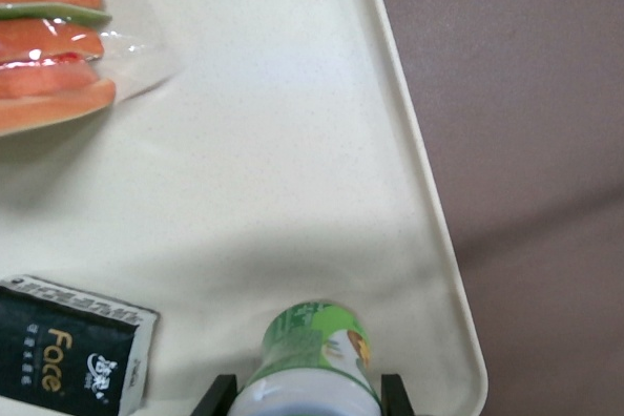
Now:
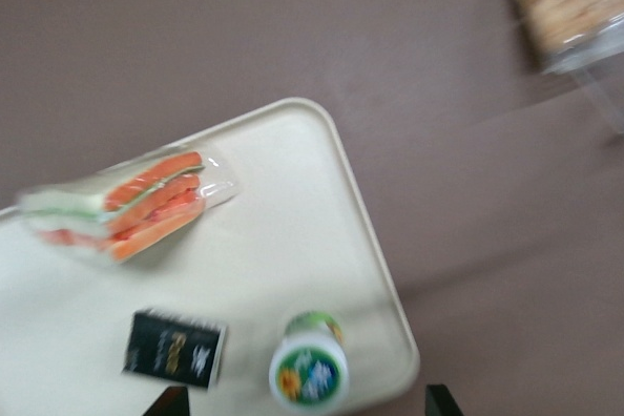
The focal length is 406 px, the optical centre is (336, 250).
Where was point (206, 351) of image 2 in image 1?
[109, 363]
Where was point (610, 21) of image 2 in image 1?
out of view
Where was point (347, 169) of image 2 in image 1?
[383, 30]
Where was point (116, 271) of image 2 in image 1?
out of view
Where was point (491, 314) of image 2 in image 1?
[621, 318]
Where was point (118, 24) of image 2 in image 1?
out of view
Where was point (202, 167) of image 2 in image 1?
[104, 16]
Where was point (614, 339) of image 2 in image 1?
out of view
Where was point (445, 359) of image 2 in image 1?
[531, 389]
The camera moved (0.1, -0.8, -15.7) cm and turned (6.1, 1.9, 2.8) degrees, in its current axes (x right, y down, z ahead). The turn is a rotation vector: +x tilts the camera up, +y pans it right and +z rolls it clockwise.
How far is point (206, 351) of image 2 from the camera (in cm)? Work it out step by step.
In image 1: (109, 363)
Lens distortion: small
Corrected for the turn = (109, 363) rotated by (-6.1, -1.9, -2.8) degrees = (89, 426)
Disparity in x = 89 − 206 = -117 px
Pixels from centre = 89 − 336 = -247 px
Depth = (focal length × move right − pixels from centre × move ahead) / disparity = (406 × 0.1 − (-247) × (-15.7)) / (-117) = (40.6 − 3877.9) / (-117) = -3837.3 / (-117) = 32.8 cm
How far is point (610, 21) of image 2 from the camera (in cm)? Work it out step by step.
In image 1: out of view, so can't triangulate
Estimated depth ≈ 28.4 cm
